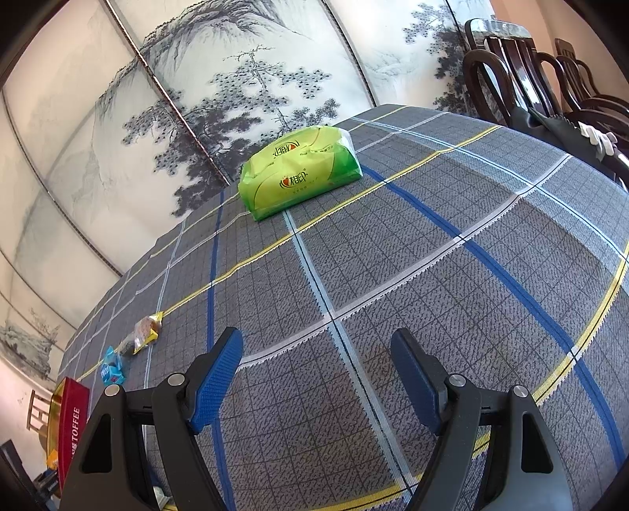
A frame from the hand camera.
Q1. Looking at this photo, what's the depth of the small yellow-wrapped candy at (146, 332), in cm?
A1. 21.0 cm

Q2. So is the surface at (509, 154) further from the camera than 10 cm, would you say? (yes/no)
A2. yes

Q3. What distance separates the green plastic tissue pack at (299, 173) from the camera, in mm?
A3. 239 mm

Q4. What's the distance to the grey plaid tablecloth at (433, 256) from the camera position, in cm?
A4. 14.8 cm

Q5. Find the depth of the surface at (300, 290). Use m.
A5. 0.180 m

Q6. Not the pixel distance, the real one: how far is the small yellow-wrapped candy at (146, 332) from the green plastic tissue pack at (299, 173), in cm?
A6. 24.0 cm

